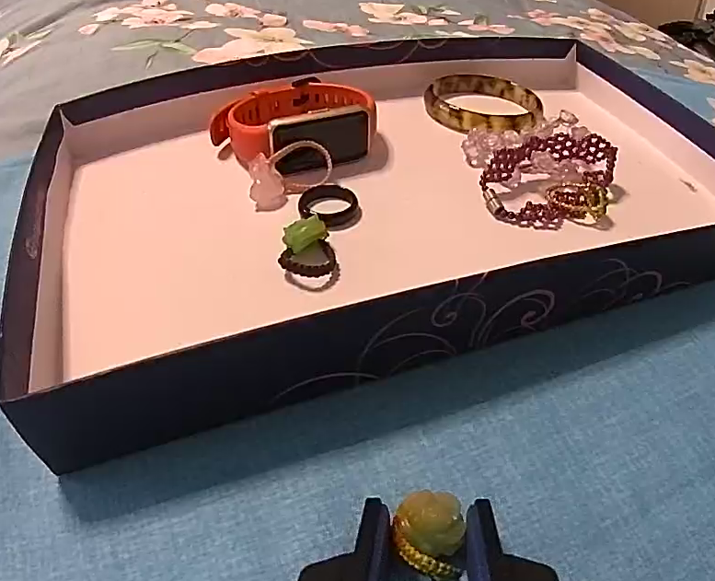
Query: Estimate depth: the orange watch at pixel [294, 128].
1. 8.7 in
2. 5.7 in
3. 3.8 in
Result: 1. 8.7 in
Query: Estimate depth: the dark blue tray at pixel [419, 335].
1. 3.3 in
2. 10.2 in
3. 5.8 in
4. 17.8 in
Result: 3. 5.8 in
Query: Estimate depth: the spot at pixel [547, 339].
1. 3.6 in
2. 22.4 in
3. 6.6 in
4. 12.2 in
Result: 3. 6.6 in
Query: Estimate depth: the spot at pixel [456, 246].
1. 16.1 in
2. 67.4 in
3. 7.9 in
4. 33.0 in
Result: 3. 7.9 in
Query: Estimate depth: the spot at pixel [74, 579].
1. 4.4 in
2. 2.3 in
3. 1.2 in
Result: 1. 4.4 in
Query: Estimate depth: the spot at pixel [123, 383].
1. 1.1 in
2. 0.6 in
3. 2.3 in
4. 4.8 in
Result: 4. 4.8 in
